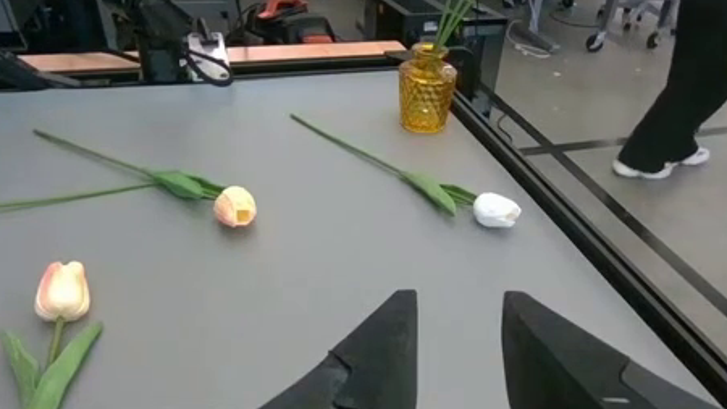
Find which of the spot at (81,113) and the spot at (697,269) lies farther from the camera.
The spot at (697,269).
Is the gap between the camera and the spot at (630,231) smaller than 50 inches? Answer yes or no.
No.
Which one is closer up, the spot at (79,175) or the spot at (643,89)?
The spot at (79,175).
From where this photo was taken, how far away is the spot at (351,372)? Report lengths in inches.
2.7 inches.
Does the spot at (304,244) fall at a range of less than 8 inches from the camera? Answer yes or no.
No.
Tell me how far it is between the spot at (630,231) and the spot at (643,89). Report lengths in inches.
61.1 inches.
